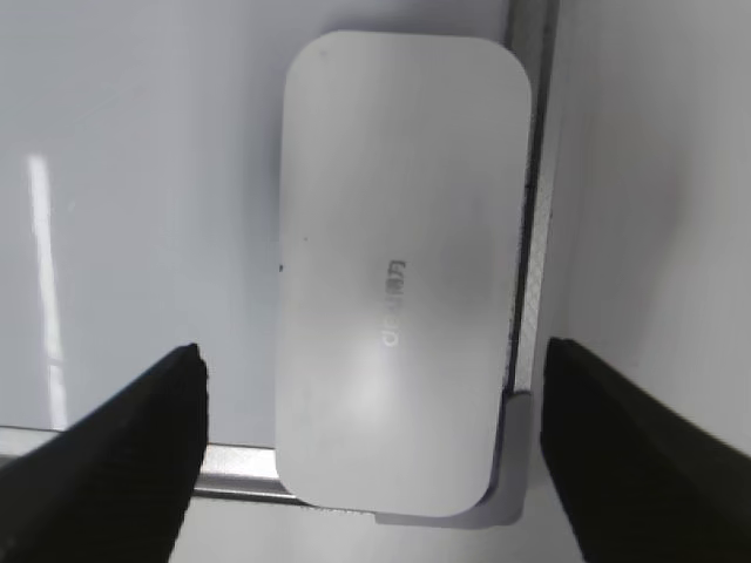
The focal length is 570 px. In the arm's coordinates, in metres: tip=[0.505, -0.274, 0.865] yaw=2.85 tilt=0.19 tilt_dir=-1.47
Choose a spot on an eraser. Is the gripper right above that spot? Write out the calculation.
Eraser: pixel (399, 275)
Spot straight below the gripper: (379, 326)
Gap right in the picture ≈ 0.005 m
Gap up in the picture ≈ 0.014 m
Picture right, in the arm's axes = (cos(yaw), sin(yaw)) = (cos(2.85), sin(2.85)) = (-0.958, 0.287)
Picture up, in the arm's axes = (-sin(yaw), cos(yaw)) = (-0.287, -0.958)
Move = gap right × picture right + gap up × picture up = 0.005 × (-0.958, 0.287) + 0.014 × (-0.287, -0.958) = (-0.009, -0.012) m
New position = tip + move = (0.505, -0.274) + (-0.009, -0.012) = (0.496, -0.286) m
Distance to move = √((-0.009)² + (-0.012)²) = 0.015 m
Lined up (within 0.02 m)? 0.015 < 0.02, so yes
